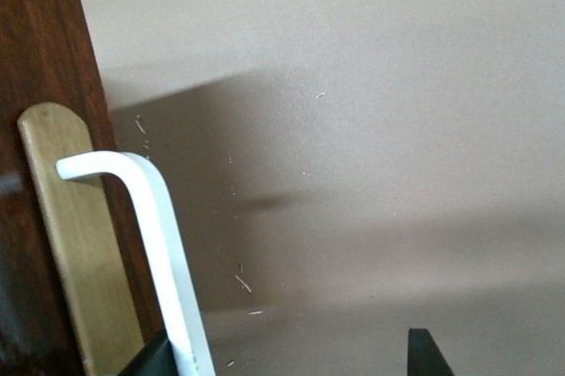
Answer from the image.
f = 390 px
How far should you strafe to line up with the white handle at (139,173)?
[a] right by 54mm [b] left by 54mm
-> [b] left by 54mm
